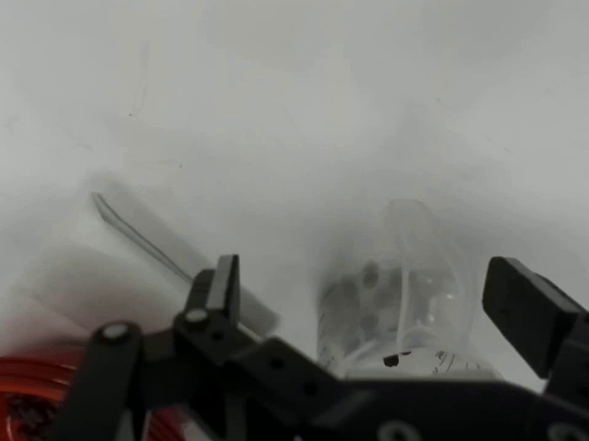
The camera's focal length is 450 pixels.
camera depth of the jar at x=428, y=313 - 255 mm
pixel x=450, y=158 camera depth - 235 mm
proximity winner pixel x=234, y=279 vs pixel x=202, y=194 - pixel x=234, y=279
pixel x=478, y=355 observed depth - 276 mm
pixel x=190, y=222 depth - 246 mm
